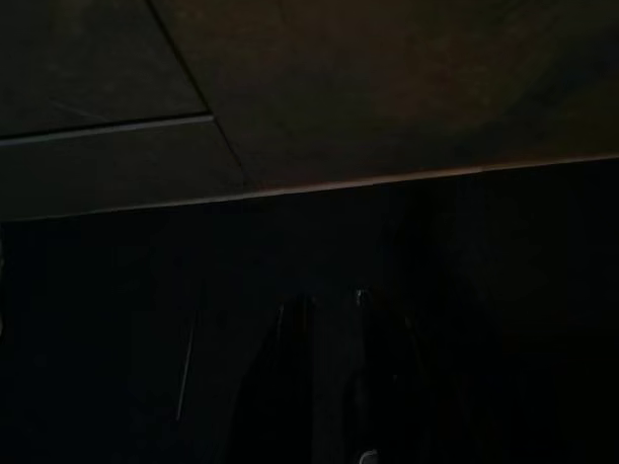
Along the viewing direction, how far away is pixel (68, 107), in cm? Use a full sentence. The camera is separated from pixel (68, 107) by 35.4 cm.
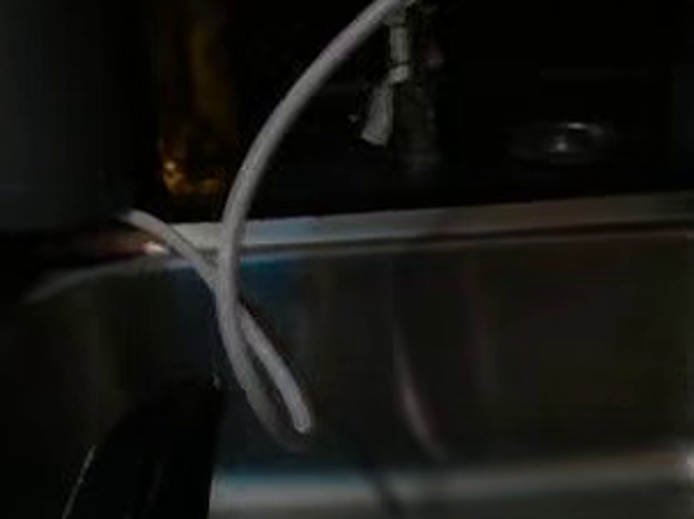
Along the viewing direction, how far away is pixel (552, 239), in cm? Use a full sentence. The camera is separated from pixel (552, 239) by 59.5 cm.
